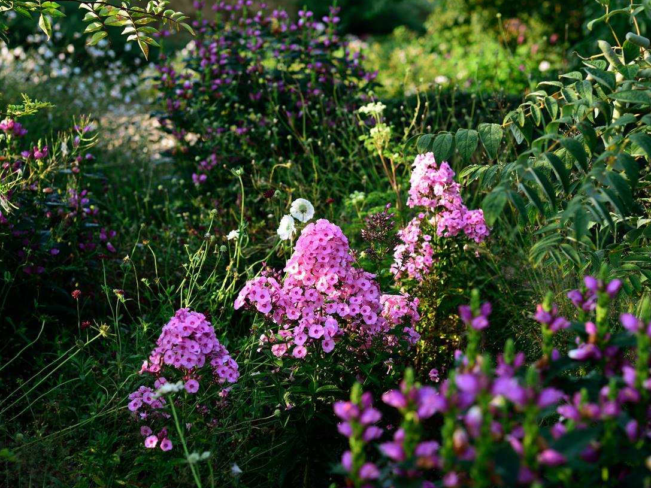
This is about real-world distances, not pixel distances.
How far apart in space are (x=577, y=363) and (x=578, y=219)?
0.45 meters

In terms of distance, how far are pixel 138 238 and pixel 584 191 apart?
237 centimetres

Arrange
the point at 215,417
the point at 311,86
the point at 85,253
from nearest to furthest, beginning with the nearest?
the point at 215,417
the point at 85,253
the point at 311,86

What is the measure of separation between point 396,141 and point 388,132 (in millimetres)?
1243

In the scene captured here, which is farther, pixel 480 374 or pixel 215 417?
pixel 215 417

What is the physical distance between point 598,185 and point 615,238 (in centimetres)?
23

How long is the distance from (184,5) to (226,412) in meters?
15.8

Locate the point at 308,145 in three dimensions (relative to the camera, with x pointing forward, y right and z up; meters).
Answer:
(4.54, -0.11, 0.65)

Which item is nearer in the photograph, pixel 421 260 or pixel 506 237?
pixel 421 260

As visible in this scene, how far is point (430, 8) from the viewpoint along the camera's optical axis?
892 inches

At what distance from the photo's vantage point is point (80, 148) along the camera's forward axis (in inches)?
145

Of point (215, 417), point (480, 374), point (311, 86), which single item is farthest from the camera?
point (311, 86)

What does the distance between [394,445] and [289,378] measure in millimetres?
1203

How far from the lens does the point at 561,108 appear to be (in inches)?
92.0

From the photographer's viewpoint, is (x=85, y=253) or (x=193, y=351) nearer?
(x=193, y=351)

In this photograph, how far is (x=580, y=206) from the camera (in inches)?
70.9

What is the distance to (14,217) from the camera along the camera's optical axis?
3143 millimetres

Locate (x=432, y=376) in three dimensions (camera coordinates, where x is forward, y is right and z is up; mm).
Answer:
(2751, 424, -525)

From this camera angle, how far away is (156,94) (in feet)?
29.1

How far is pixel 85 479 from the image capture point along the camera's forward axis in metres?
2.28

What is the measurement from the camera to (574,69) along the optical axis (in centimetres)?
772

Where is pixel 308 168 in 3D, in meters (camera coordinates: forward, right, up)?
(4.68, -0.11, 0.51)

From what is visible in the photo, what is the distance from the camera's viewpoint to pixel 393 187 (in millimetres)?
4283
